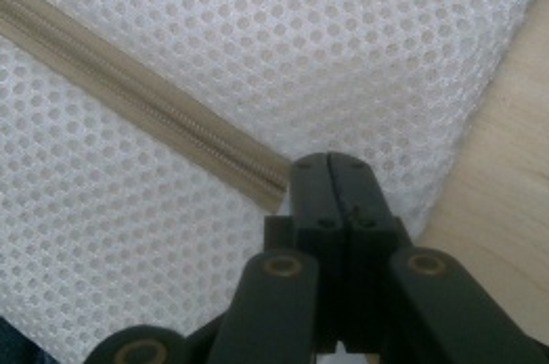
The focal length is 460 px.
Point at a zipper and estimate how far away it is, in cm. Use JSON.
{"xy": [101, 67], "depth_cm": 12.5}
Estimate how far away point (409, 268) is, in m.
0.063
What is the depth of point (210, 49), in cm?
11.2
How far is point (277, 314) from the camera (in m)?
0.056
